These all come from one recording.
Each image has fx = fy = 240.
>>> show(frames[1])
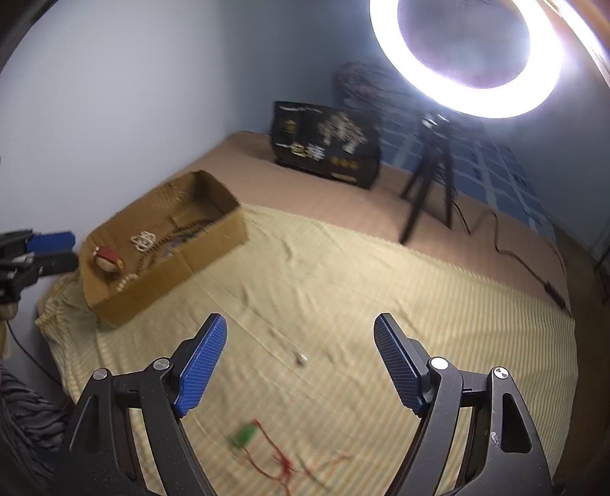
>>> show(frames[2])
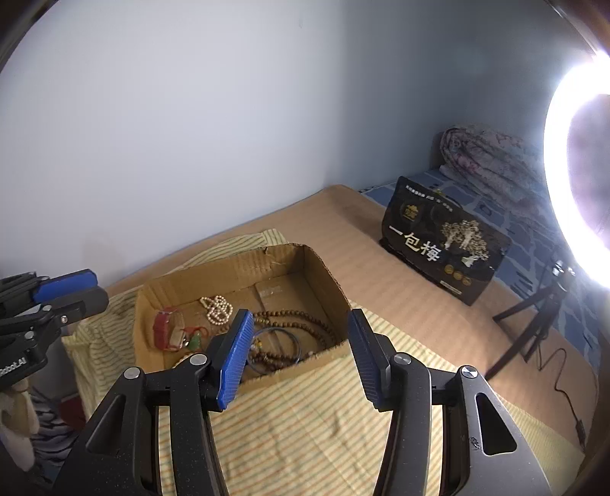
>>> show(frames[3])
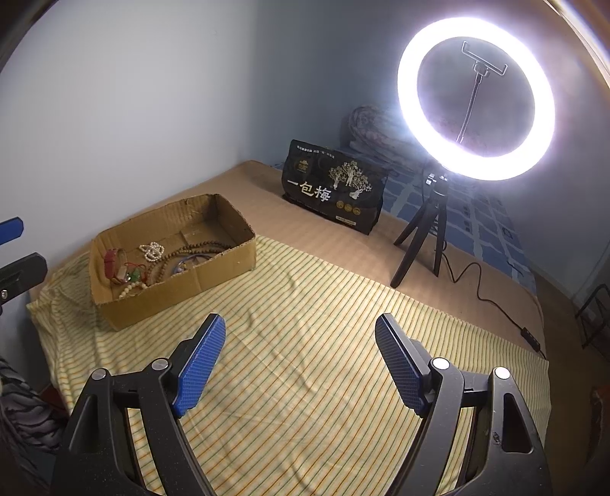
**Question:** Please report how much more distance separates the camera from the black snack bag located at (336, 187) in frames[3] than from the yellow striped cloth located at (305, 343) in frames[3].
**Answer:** 202mm, approximately.

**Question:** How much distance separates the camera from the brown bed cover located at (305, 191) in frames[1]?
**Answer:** Roughly 434mm from the viewpoint.

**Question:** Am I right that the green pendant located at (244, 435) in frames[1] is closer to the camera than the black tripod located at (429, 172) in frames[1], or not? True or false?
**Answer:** True

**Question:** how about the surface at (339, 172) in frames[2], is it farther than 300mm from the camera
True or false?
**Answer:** True

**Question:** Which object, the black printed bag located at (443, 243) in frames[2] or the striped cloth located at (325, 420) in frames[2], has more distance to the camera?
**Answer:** The black printed bag sits farther back.

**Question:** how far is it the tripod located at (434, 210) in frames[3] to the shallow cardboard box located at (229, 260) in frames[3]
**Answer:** Roughly 327mm in a straight line.

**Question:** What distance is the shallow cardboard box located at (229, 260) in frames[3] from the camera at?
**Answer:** About 313mm from the camera.

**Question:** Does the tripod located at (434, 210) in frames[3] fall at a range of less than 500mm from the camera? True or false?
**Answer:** True

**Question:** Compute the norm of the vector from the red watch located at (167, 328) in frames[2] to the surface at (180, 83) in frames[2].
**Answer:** About 363mm, straight-line.

